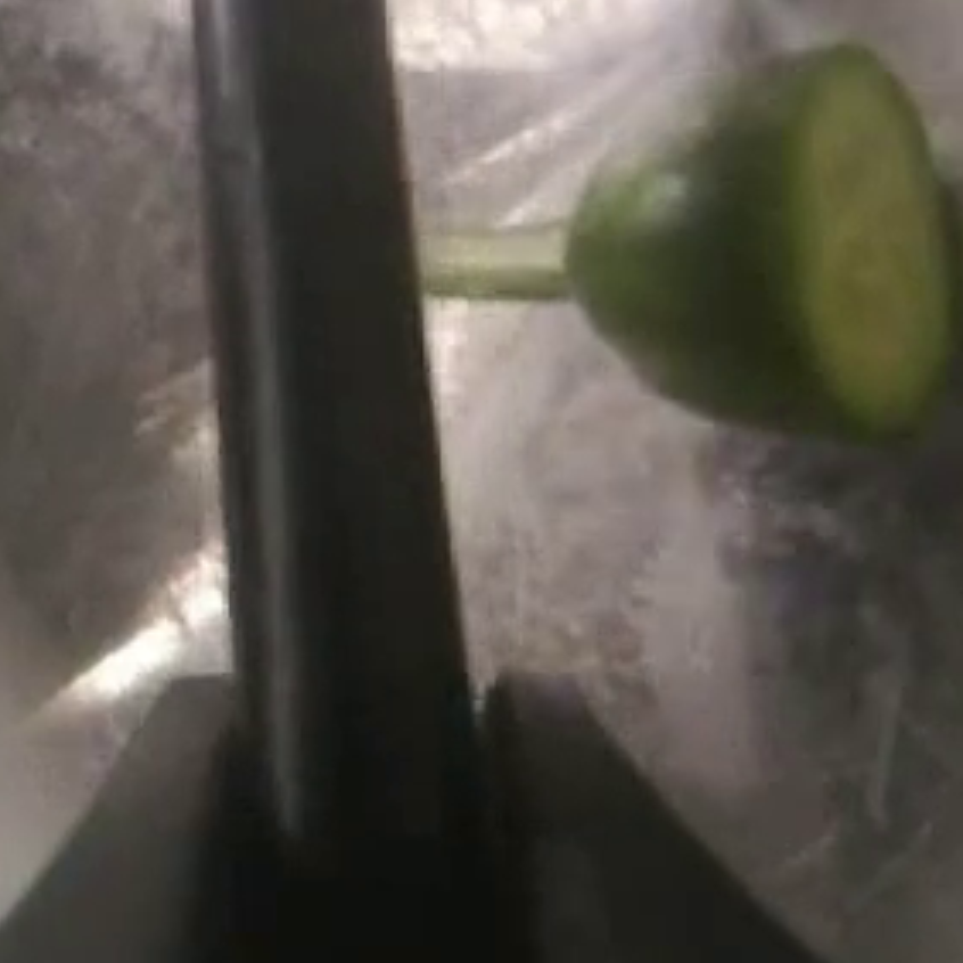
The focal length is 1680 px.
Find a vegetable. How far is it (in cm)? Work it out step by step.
Location: (759, 261)
Edge pixels: (649, 154), (794, 429)
Span in pixels = √((794 - 649)² + (429 - 154)²) = 311 px
Real span ≈ 2.1 cm
Depth = focal length · real span / span in pixels = 1680 · 2.1 / 311 = 11.3 cm
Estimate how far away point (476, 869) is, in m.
0.10
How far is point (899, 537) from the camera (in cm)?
13.2
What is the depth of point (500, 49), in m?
0.15
